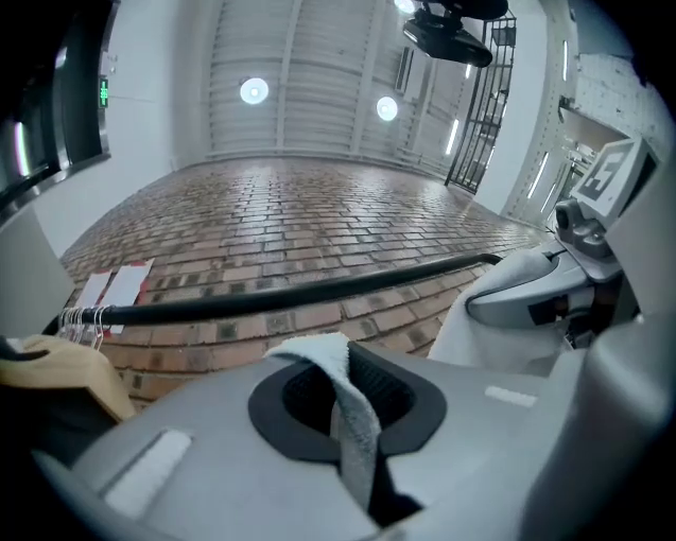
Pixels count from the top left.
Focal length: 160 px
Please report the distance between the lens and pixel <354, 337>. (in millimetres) approximately 331 millimetres
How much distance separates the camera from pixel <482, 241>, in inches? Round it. approximately 34 inches
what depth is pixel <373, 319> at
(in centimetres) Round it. approximately 37 centimetres
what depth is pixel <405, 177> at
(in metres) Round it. approximately 2.19 metres
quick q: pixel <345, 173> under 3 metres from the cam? yes
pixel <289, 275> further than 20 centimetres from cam yes
